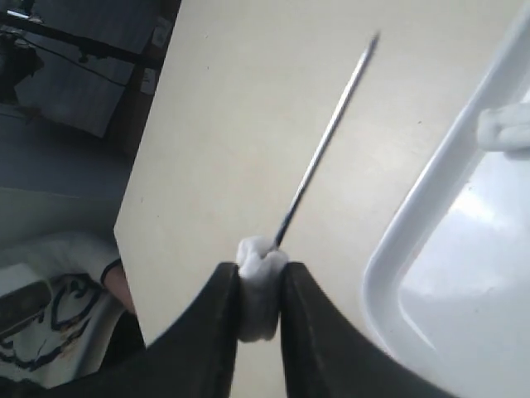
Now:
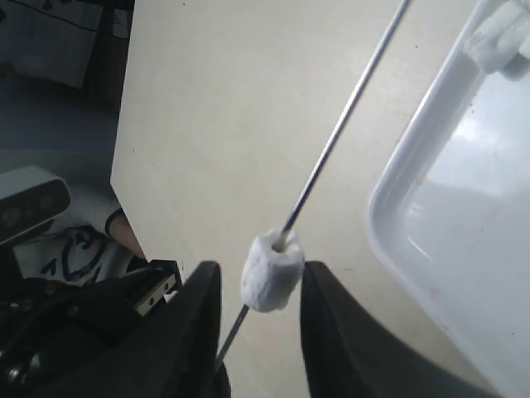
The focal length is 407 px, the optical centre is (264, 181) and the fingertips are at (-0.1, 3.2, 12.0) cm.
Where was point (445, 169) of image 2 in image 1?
[442, 243]
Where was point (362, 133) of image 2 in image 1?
[362, 202]
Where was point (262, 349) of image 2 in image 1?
out of view
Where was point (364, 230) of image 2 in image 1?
[358, 300]
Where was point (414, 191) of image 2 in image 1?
[410, 265]
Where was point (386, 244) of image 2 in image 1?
[379, 317]
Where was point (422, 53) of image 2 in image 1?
[425, 129]
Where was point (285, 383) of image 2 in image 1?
out of view
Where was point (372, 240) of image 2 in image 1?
[364, 310]
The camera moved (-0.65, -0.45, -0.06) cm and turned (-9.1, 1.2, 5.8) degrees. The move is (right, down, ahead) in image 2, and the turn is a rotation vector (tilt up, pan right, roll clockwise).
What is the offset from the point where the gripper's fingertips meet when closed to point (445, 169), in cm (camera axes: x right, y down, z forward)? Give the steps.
In image 1: (442, 243)
Lens distortion: small
Without the rotation = (442, 243) rotated by (9.1, -1.2, -5.8) degrees = (433, 160)
Shift in x = 433 − 445 = -12 px
Pixels from centre = 433 − 264 = 169 px
Depth = (focal length × move right − pixels from centre × move ahead) ÷ shift = (407 × (-0.65) − 169 × (-0.06)) ÷ (-12) = (-264.55 − (-10.14)) ÷ (-12) = -254.41 ÷ (-12) = 21.2 cm
Right of the camera = (x − centre x) × depth ÷ focal length = (445 − 264) × 21.2 ÷ 407 = 9.4 cm
Down from the camera = (y − centre y) × depth ÷ focal length = (169 − 181) × 21.2 ÷ 407 = -0.6 cm
Offset = (right, down, depth) − fingertips = (9.4, -0.6, 21.2) − (-0.1, 3.2, 12.0) = (9.5, -3.8, 9.2) cm
Would the fingertips close on that exact spot? no
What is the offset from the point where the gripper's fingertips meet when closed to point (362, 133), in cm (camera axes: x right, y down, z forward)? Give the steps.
In image 1: (362, 202)
Lens distortion: small
Without the rotation = (362, 202) rotated by (9.1, -1.2, -5.8) degrees = (352, 128)
Shift in x = 352 − 362 = -10 px
Pixels from centre = 352 − 264 = 88 px
Depth = (focal length × move right − pixels from centre × move ahead) ÷ shift = (407 × (-0.65) − 88 × (-0.06)) ÷ (-10) = (-264.55 − (-5.28)) ÷ (-10) = -259.27 ÷ (-10) = 25.9 cm
Right of the camera = (x − centre x) × depth ÷ focal length = (362 − 264) × 25.9 ÷ 407 = 6.2 cm
Down from the camera = (y − centre y) × depth ÷ focal length = (133 − 181) × 25.9 ÷ 407 = -3.1 cm
Offset = (right, down, depth) − fingertips = (6.2, -3.1, 25.9) − (-0.1, 3.2, 12.0) = (6.3, -6.3, 13.9) cm
Would the fingertips close on that exact spot? no
